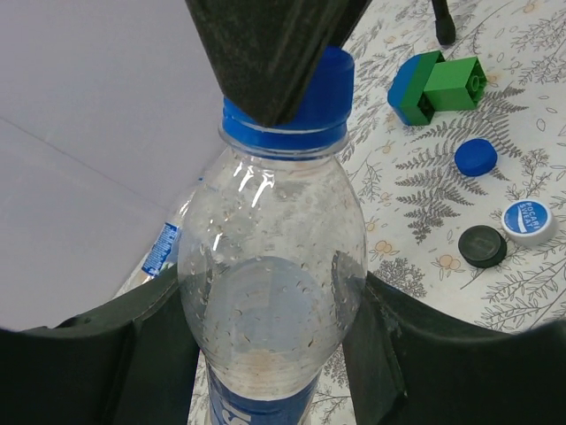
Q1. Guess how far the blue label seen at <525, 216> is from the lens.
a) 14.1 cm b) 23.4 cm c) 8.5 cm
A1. b

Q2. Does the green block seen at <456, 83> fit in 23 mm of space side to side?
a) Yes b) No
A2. b

